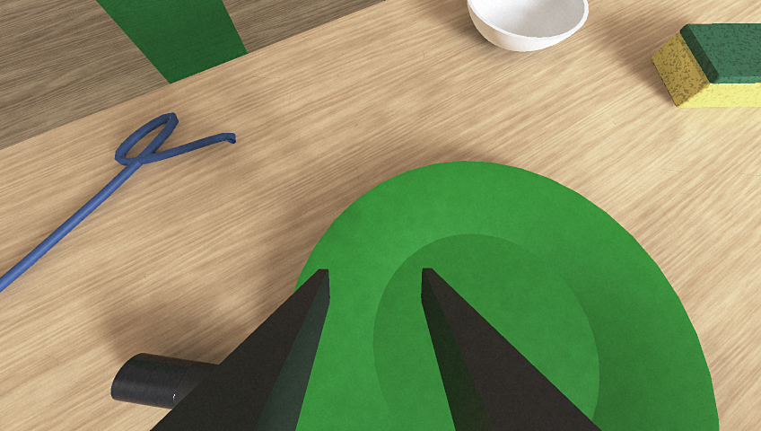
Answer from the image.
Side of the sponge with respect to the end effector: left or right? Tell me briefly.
Pretty sure it's right.
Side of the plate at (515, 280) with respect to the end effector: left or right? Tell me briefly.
Pretty sure it's right.
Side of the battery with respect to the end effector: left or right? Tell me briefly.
Pretty sure it's left.
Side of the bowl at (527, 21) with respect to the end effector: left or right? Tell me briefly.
Pretty sure it's right.
